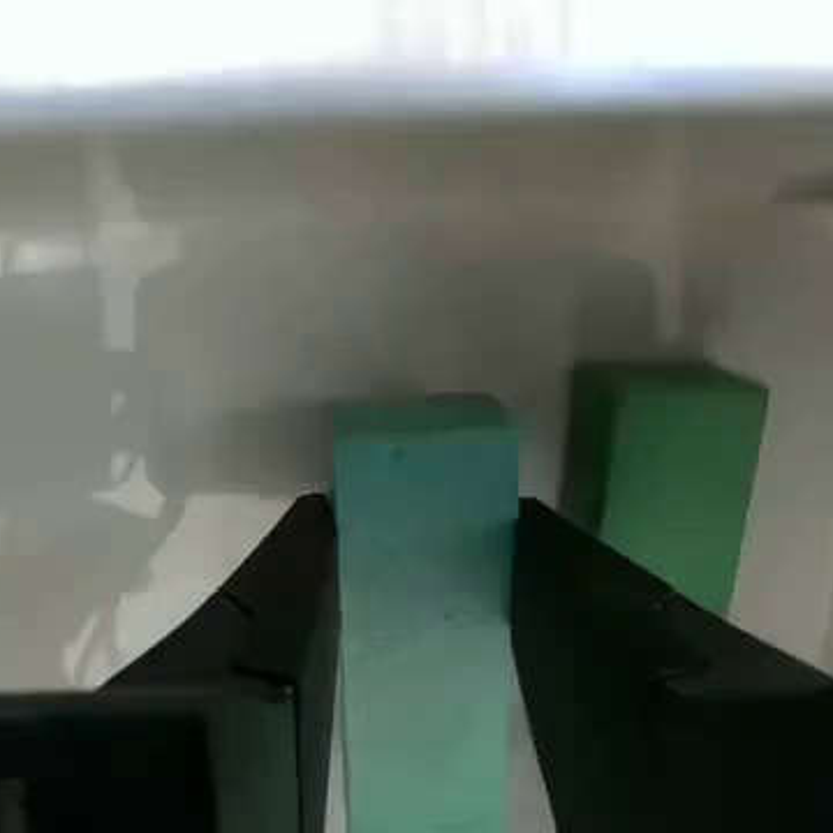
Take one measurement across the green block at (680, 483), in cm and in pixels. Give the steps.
Physical size ≈ 2.8 cm
Edge pixels: (566, 462), (748, 496)
Size in pixels = √((748 - 566)² + (496 - 462)²) = 185 px
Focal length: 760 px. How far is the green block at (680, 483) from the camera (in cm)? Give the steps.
Depth = focal length · physical size / size in pixels = 760 · 2.8 / 185 = 11.5 cm
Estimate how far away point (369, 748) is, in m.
0.11
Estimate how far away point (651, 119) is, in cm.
11.7
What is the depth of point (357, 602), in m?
0.10
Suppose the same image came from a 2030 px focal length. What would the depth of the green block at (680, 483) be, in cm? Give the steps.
Depth = focal length · physical size / size in pixels = 2030 · 2.8 / 185 = 30.7 cm
